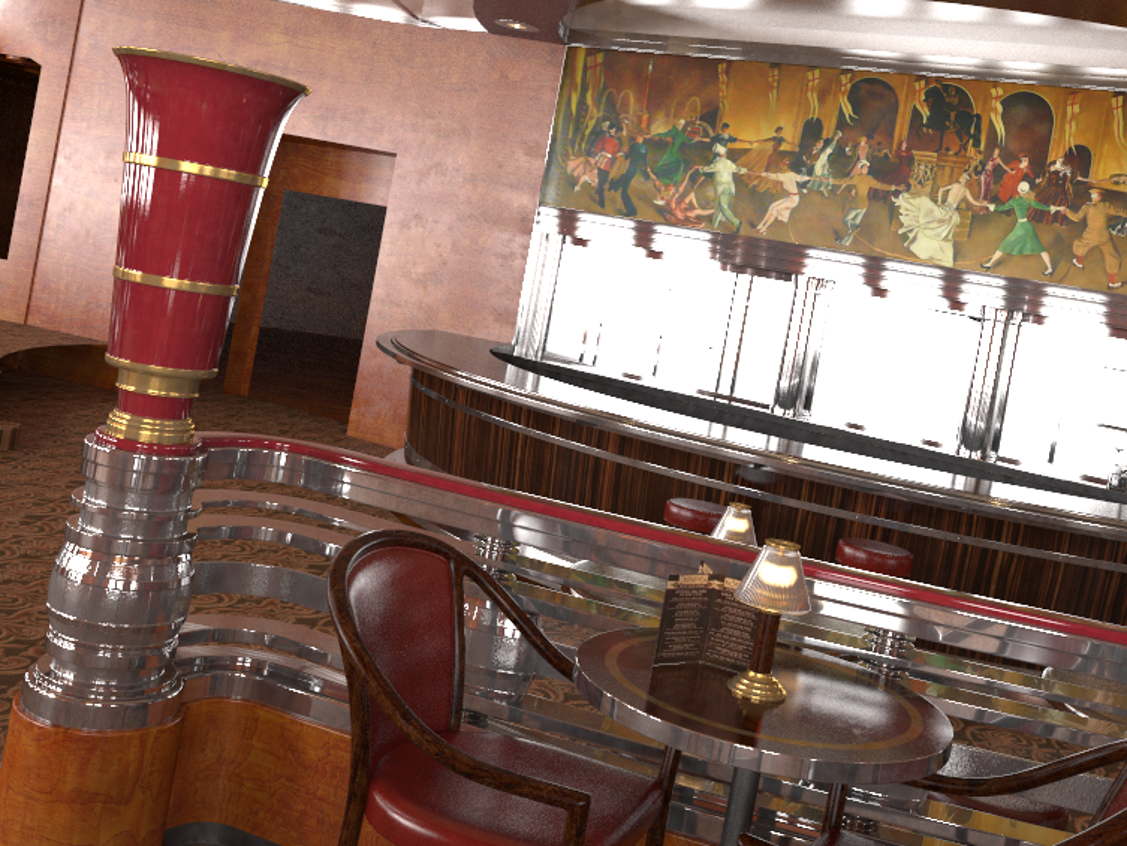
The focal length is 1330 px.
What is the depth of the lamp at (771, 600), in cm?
220.5
